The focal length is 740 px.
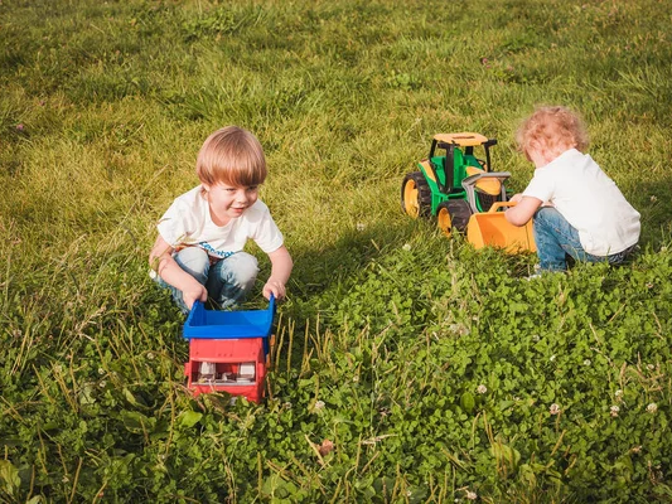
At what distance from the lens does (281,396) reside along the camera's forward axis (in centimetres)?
308

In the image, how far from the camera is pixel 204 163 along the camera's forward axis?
3.37m

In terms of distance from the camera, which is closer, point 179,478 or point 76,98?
point 179,478

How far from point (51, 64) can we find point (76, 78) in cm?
47

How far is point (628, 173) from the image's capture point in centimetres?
516

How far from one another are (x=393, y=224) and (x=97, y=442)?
7.64 ft

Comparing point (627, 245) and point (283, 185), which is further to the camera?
point (283, 185)

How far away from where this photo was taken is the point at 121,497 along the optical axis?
2570 mm

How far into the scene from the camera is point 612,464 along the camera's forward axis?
2732mm

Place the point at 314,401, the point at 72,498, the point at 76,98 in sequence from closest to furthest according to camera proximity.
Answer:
1. the point at 72,498
2. the point at 314,401
3. the point at 76,98

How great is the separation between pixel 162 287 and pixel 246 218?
53cm

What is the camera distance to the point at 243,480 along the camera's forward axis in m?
2.66

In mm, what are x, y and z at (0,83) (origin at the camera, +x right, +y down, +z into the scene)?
(-2866, -1439, 6401)

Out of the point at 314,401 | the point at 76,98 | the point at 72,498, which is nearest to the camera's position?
the point at 72,498

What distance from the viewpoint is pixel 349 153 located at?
5429 millimetres

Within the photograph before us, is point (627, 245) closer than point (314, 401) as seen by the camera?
No

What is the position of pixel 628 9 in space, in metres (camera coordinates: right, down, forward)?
(3.33, -2.76, 8.39)

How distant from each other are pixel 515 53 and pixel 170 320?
5.22m

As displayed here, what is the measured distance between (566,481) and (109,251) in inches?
98.0

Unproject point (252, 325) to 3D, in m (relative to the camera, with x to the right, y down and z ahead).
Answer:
(-0.33, 0.30, 2.98)

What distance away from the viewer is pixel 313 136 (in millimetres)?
5622

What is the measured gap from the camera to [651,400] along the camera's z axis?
289cm

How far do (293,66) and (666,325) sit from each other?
439 cm
